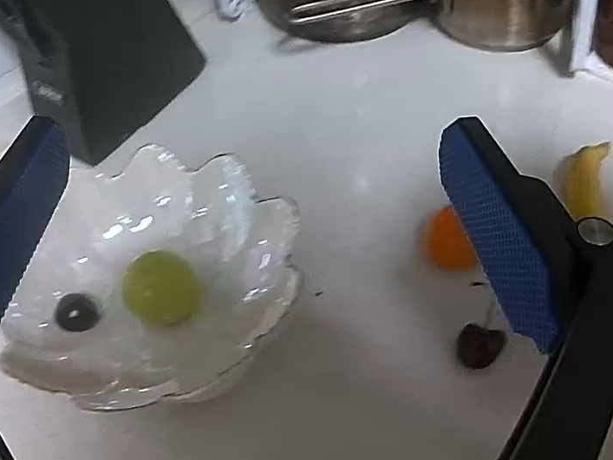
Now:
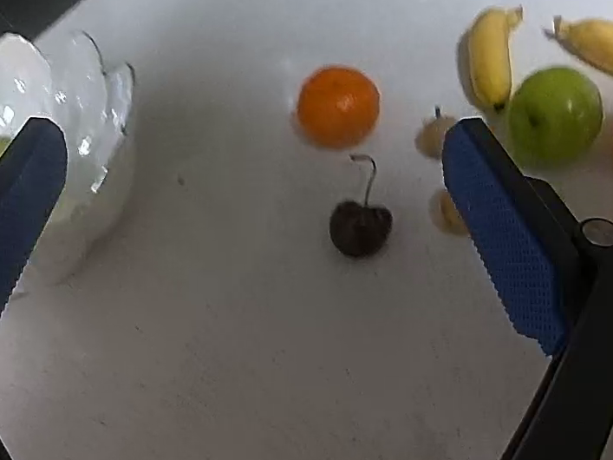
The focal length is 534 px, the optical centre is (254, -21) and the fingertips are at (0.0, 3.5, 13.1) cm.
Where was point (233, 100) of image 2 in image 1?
[355, 213]
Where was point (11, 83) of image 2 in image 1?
[152, 197]
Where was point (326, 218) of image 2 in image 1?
[453, 338]
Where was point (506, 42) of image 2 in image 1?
[599, 180]
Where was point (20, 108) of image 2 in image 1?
[161, 219]
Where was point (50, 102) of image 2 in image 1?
[191, 216]
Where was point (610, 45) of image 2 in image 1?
out of view
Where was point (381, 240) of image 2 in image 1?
[496, 354]
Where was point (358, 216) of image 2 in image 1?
[480, 337]
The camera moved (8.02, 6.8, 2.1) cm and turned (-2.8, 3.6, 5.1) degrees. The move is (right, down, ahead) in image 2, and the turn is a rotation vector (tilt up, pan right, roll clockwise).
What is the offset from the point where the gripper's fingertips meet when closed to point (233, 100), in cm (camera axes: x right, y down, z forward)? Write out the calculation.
Match in image 1: (355, 213)
Lens distortion: too large to triangulate
Depth by eye ~ 34.5 cm
Right of the camera = (x - centre x) * depth / focal length = (233 - 254) * 34.5 / 534 = -1.4 cm
Down from the camera = (y - centre y) * depth / focal length = (100 - (-21)) * 34.5 / 534 = 7.8 cm
Offset = (right, down, depth) - fingertips = (-1.4, 7.8, 34.5) - (0.0, 3.5, 13.1) = (-1.4, 4.3, 21.4) cm
Between the fingers? no
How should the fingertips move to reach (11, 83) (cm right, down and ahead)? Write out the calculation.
Match in image 1: (152, 197)
Lens distortion: too large to triangulate
Depth by eye ~ 32.9 cm
Right of the camera ~ -16.3 cm
Down from the camera ~ 7.0 cm
Offset = (right, down, depth) - fingertips = (-16.3, 7.0, 32.9) - (0.0, 3.5, 13.1) = (-16.3, 3.5, 19.8) cm
Between the fingers? no
